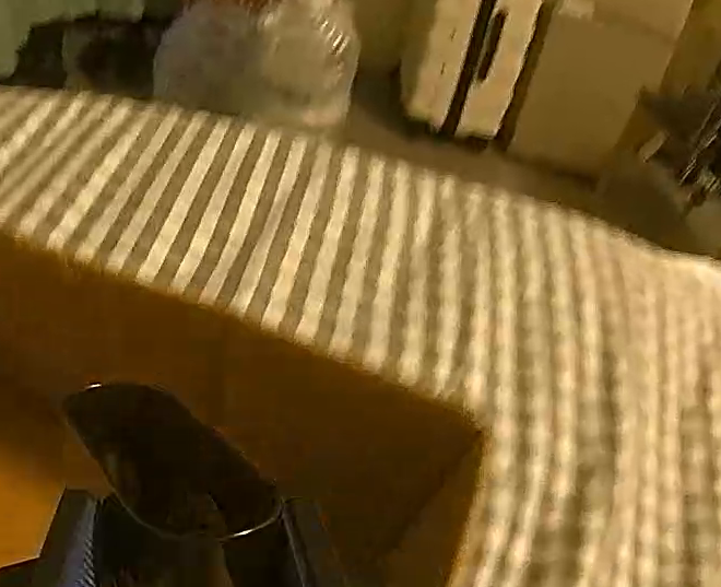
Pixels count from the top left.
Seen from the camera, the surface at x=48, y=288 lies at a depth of 20.9 cm.
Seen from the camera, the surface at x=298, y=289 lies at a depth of 36.2 cm.
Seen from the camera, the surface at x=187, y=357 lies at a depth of 21.3 cm.
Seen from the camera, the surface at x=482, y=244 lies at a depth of 42.2 cm.
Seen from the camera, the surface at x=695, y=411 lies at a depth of 38.2 cm.
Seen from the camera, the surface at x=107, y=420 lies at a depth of 12.3 cm.
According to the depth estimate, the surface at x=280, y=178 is 42.9 cm from the camera.
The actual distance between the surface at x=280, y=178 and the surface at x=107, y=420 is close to 32.2 cm.
